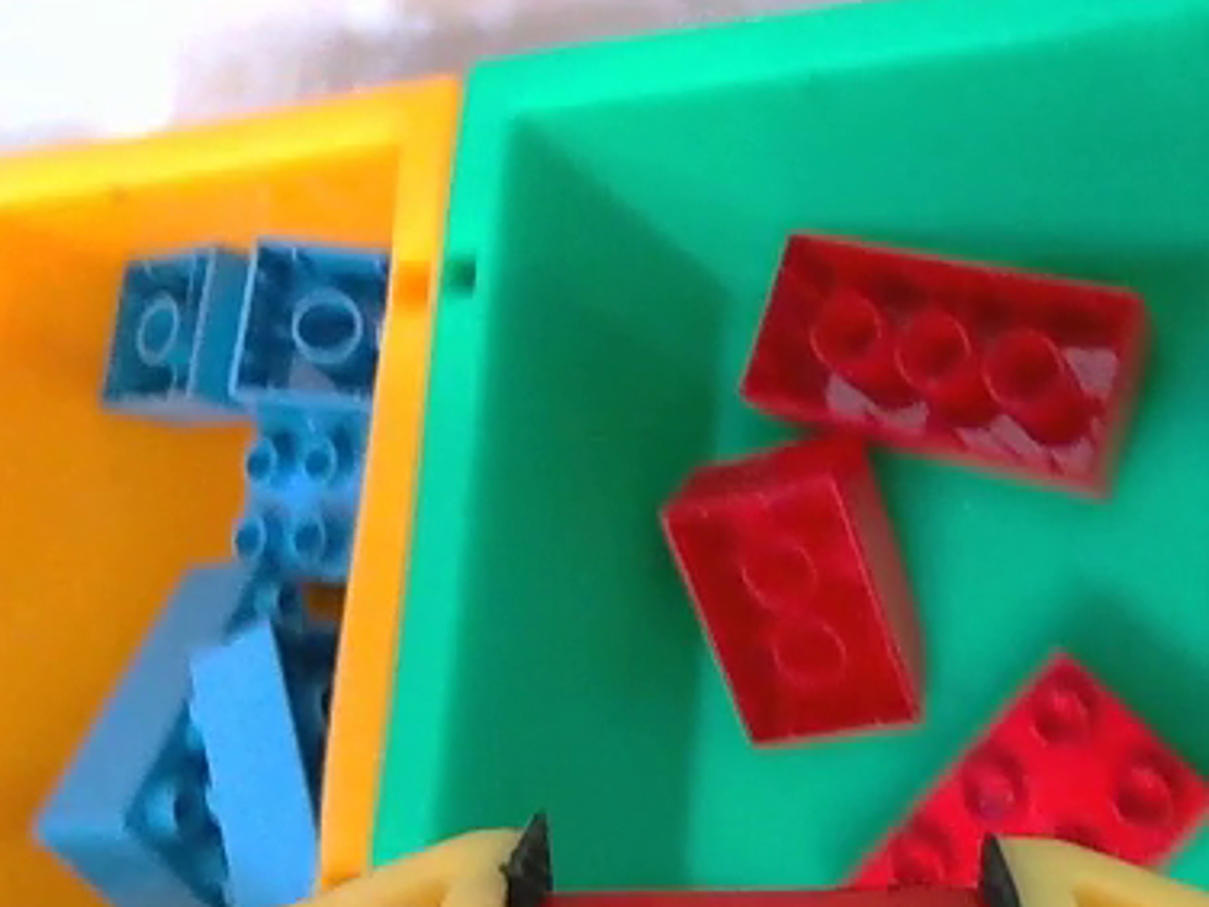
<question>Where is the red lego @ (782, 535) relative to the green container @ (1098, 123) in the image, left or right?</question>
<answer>left</answer>
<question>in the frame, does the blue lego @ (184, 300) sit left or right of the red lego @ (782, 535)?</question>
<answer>left</answer>
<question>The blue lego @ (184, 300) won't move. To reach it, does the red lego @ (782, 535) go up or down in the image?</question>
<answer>up</answer>
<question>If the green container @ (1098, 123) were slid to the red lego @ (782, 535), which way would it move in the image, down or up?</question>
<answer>down</answer>
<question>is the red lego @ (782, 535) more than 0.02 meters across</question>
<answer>yes</answer>
